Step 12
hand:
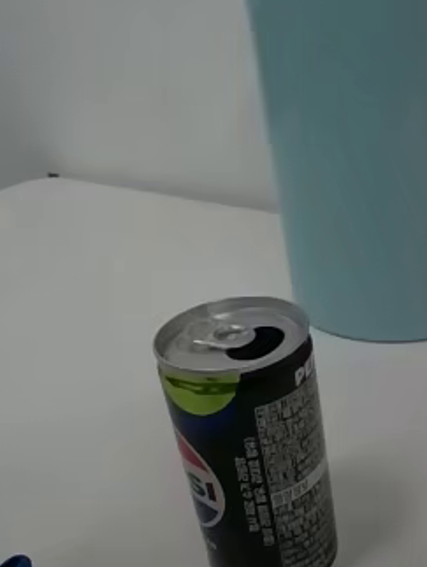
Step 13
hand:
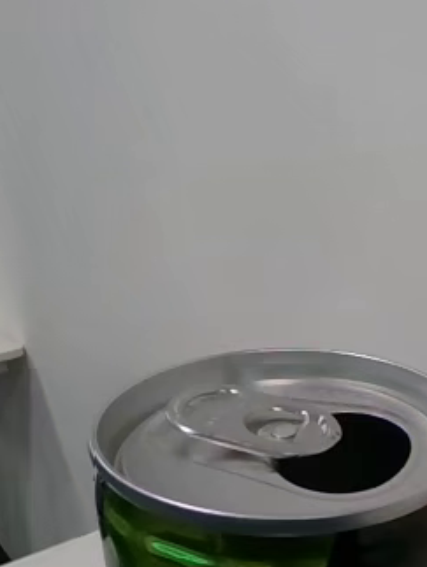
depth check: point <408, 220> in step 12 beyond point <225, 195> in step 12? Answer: no
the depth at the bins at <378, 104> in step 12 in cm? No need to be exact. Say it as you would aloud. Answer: thirty-five centimetres
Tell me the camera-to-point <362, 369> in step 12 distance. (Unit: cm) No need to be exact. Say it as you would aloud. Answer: thirty-eight centimetres
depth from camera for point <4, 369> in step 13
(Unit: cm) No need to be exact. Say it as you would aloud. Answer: one hundred sixty-seven centimetres
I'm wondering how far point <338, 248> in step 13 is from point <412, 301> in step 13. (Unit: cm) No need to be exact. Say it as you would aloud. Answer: nine centimetres
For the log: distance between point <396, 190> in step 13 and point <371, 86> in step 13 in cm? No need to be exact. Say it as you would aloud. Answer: eight centimetres
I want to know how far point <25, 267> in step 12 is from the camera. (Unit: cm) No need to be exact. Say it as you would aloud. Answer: sixty-four centimetres
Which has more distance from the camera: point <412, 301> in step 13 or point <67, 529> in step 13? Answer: point <67, 529> in step 13
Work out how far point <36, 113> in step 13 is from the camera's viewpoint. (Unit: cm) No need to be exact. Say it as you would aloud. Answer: one hundred twenty-one centimetres
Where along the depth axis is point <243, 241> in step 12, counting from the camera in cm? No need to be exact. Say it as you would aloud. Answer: sixty-one centimetres
